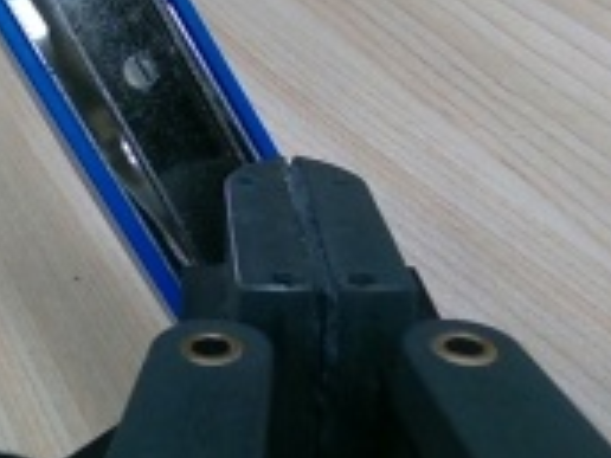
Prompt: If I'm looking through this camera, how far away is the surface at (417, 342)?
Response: 73 mm

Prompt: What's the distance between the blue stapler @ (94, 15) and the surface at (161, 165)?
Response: 26 mm

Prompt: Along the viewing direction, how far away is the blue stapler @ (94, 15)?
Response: 115 mm

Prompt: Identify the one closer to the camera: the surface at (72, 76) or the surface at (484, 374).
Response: the surface at (484, 374)

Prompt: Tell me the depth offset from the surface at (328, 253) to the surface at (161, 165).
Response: 31 mm

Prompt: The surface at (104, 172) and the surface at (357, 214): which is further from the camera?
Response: the surface at (104, 172)

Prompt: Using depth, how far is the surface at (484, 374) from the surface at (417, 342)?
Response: 7 mm

